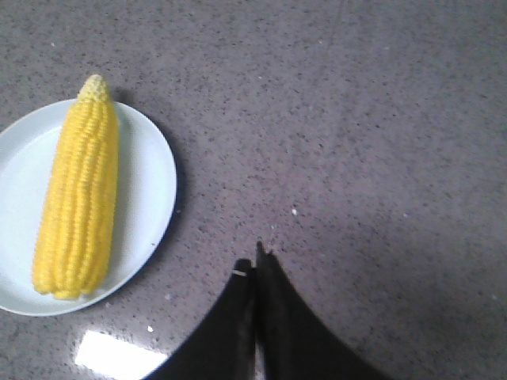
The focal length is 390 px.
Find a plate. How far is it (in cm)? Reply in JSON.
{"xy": [146, 174], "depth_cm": 33.0}
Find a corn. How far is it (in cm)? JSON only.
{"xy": [73, 247], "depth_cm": 27.4}
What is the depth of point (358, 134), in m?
0.330
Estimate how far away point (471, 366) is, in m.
0.261
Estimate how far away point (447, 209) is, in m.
0.300
